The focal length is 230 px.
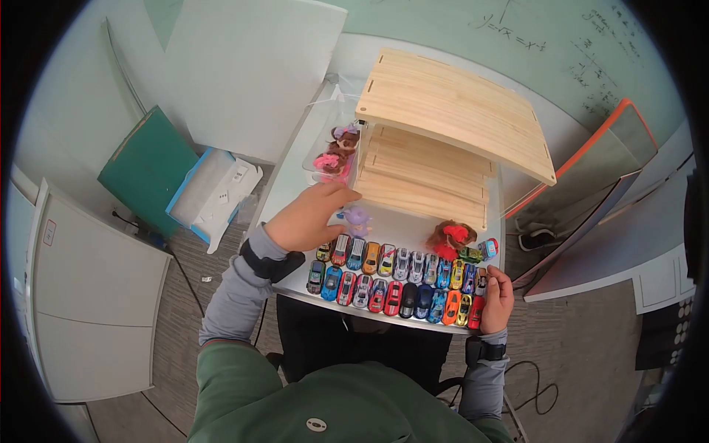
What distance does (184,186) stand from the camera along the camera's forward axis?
104.9 cm

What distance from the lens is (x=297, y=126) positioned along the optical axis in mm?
565

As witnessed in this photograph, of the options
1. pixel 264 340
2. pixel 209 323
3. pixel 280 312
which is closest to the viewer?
pixel 209 323

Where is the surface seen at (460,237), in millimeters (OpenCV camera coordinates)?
(186, 19, 376)

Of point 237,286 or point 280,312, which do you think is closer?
point 237,286

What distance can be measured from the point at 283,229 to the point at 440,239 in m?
0.311

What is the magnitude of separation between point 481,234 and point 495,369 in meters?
0.307

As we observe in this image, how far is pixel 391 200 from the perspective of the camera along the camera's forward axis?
49.1 cm

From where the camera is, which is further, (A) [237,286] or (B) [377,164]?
(B) [377,164]

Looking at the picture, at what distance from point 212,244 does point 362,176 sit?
104.6 centimetres

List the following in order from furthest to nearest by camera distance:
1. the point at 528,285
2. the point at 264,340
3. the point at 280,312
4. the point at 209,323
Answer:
the point at 528,285 > the point at 264,340 > the point at 280,312 > the point at 209,323

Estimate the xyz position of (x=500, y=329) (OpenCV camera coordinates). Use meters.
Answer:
(0.286, 0.203, 0.350)

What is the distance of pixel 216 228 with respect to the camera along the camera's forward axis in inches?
45.11

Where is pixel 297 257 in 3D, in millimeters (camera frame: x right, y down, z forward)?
(-93, 49, 352)

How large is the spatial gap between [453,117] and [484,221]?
0.303m

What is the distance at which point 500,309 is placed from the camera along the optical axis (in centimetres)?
34.8

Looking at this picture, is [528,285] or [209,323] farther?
[528,285]

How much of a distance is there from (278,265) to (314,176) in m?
0.208

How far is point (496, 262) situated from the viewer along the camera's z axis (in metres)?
0.456

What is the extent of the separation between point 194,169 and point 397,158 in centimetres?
123.8

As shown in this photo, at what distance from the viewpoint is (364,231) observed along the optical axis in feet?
1.487

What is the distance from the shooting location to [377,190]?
1.632 feet

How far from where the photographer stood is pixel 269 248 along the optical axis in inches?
11.56
